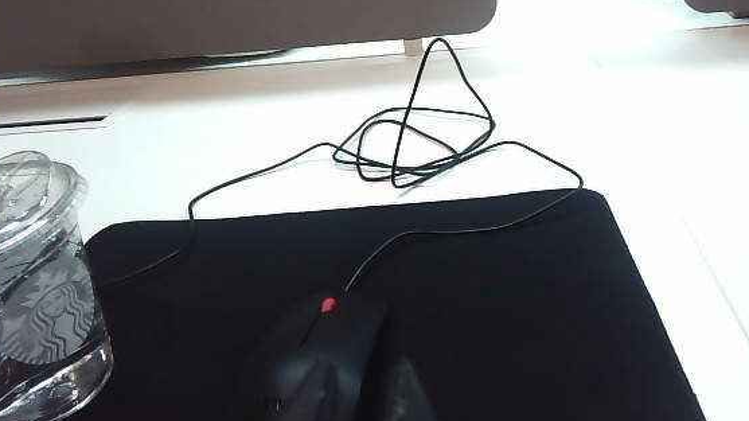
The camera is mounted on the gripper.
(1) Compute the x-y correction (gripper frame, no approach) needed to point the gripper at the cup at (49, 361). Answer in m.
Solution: In the end effector's frame, pointing the fingers straight at the cup at (49, 361) calls for a shift of 0.164 m to the left and 0.148 m down.
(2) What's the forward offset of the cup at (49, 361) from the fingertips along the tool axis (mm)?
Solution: Looks like 121 mm.
